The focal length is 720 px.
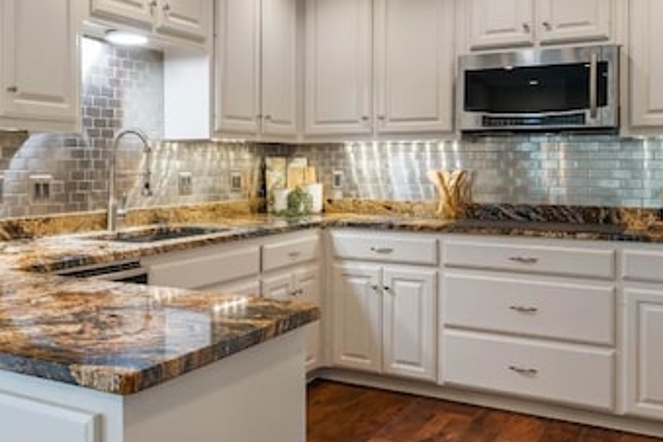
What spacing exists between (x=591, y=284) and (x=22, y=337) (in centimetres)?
282

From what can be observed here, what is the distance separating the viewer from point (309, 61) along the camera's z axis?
4.42m

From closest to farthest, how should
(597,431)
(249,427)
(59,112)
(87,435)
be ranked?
(87,435)
(249,427)
(59,112)
(597,431)

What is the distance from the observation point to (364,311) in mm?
3953

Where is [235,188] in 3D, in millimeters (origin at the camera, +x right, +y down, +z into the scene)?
(-593, -199, 4391)

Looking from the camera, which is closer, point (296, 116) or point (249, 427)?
point (249, 427)

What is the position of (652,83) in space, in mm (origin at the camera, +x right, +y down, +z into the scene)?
(1524, -674, 3681)

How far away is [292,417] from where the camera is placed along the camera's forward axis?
1.65 meters

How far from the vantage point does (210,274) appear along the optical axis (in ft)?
10.2

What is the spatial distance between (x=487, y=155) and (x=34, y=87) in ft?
8.61

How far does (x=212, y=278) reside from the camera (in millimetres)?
3130

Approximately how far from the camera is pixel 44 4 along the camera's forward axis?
8.41ft

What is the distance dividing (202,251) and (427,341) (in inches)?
53.4

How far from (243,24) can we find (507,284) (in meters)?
1.91

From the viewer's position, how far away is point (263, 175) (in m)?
4.66

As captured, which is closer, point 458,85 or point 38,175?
point 38,175

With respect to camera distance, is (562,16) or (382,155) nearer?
(562,16)

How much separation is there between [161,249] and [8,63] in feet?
2.96

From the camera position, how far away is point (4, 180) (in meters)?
2.81

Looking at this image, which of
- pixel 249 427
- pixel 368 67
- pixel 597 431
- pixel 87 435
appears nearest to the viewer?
pixel 87 435

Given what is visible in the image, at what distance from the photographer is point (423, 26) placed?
13.5 feet

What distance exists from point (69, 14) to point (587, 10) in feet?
8.39

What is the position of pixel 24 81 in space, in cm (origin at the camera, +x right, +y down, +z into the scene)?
(-113, -51, 251)
